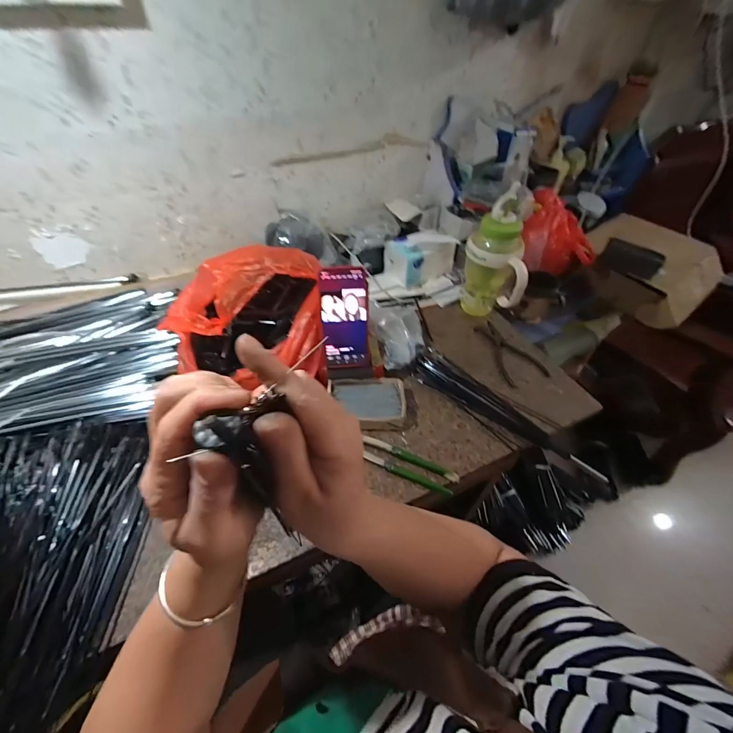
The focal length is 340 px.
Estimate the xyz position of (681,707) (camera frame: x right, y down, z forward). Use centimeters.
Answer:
(14.8, 16.0, 16.1)

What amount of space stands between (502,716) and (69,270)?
94.6 centimetres

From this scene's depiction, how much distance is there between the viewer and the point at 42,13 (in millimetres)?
466

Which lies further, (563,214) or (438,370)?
(563,214)

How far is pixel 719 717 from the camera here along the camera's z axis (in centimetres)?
15.5

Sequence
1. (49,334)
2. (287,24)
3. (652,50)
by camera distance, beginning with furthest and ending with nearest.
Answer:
(652,50) > (49,334) > (287,24)

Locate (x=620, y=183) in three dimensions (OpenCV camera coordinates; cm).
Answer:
(87.6, -63.3, 118.3)

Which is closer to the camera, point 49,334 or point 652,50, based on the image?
point 49,334

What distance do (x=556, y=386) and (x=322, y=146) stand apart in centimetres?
69.5

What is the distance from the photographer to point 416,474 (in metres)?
0.524

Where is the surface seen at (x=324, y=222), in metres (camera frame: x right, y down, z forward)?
(-0.106, -0.361, 0.857)

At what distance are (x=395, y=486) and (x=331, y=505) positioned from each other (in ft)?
1.174

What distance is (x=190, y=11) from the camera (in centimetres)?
52.6

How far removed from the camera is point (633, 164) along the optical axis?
3.707 ft

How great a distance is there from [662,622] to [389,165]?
1.861 m

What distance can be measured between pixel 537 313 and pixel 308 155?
2.095ft

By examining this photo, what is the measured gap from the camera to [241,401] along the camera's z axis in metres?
0.159

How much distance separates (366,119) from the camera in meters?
0.734

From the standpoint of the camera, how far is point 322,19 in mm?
596

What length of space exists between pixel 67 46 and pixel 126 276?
1.226 feet

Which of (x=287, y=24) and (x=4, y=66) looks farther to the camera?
(x=287, y=24)

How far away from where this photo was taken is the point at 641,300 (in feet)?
2.917

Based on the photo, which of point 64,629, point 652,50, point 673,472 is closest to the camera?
point 64,629
